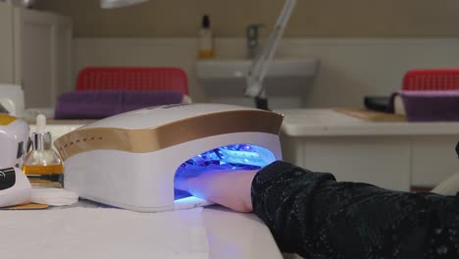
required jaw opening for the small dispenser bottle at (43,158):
0.05 m
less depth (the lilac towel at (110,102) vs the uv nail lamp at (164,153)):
The uv nail lamp
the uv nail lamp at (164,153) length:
0.28 m
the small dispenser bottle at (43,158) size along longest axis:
0.10 m
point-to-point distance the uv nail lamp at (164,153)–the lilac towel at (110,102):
0.59 m
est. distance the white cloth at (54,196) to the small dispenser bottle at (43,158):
0.17 m
